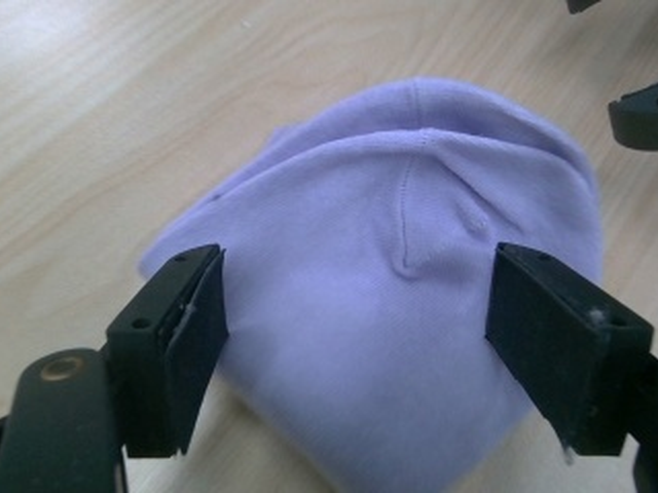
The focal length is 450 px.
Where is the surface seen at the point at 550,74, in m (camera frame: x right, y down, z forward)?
(0.080, -0.062, 0.163)

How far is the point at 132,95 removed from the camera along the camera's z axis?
0.15 m

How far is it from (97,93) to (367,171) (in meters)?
0.10

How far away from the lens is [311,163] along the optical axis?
0.09 meters

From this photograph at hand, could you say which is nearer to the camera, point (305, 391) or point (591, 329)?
point (591, 329)

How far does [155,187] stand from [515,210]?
0.10 m

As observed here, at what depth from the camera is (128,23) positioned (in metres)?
0.16

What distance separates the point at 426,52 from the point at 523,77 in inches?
1.41

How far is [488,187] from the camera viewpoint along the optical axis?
0.303 feet

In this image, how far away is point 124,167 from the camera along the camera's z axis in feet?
0.45

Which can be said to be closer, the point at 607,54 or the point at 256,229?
the point at 256,229

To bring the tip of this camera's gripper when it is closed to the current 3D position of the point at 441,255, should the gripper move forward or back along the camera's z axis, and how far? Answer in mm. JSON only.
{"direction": "back", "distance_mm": 19}

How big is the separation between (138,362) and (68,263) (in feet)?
0.25

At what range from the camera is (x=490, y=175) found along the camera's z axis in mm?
92

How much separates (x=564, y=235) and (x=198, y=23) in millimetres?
140

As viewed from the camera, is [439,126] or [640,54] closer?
[439,126]

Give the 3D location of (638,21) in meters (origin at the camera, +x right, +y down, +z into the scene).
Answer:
(0.121, -0.088, 0.177)

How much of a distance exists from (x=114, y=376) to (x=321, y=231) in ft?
0.16

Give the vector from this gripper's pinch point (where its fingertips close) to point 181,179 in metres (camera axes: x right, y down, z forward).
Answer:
(-0.051, -0.028, 0.023)

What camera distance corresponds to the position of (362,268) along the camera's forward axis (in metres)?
0.10

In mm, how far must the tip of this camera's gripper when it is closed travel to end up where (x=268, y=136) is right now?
59

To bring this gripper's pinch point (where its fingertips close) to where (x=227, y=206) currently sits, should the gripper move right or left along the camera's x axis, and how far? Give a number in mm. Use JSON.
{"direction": "left", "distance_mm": 28}

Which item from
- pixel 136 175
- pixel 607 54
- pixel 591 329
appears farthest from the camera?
pixel 607 54

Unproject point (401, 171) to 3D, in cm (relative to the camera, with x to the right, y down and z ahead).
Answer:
(1.5, -1.6, 9.3)

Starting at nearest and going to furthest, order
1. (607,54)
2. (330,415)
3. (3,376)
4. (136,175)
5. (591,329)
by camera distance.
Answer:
1. (591,329)
2. (330,415)
3. (3,376)
4. (136,175)
5. (607,54)

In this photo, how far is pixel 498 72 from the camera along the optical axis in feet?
0.53

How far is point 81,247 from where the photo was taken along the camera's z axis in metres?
0.13
